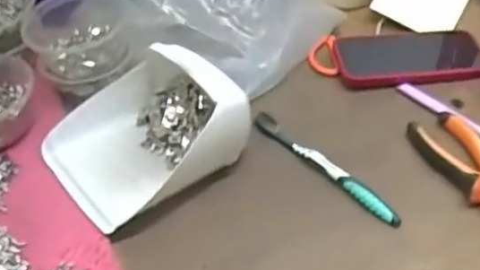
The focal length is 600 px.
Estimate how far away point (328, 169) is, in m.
0.570
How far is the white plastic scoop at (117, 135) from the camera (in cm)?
58.4
